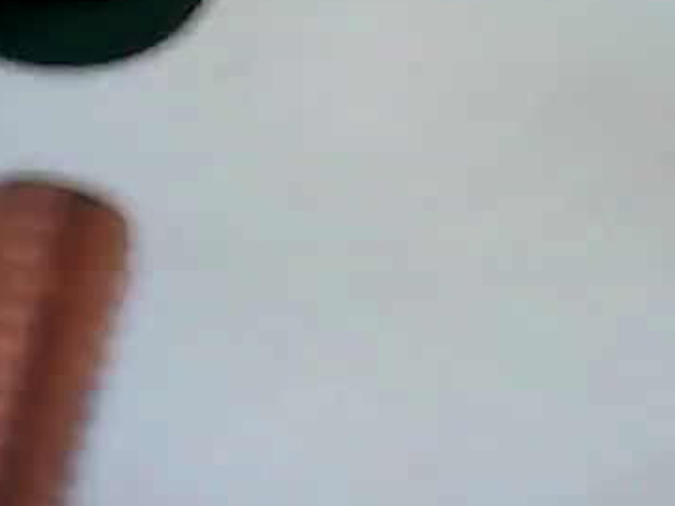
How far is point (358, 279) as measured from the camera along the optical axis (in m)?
0.23

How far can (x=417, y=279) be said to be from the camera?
9.05 inches

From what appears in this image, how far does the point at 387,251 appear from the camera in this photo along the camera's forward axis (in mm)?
228

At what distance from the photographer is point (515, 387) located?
0.24 meters

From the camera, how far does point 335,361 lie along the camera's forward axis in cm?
23.5

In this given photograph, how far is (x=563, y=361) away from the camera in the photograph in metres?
0.24

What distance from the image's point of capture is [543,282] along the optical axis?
0.23 meters

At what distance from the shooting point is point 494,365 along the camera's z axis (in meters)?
0.23
